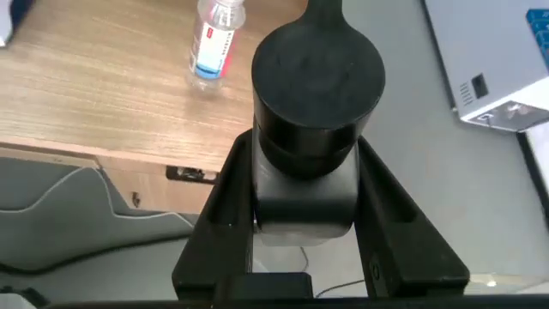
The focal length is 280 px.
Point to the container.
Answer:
(317, 77)

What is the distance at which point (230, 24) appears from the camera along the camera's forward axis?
0.357 m

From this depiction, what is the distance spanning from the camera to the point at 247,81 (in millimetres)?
495

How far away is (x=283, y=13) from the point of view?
1.914ft

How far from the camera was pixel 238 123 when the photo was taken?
1.527 ft

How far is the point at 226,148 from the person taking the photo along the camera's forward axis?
443 mm

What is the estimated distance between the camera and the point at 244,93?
1.601 ft
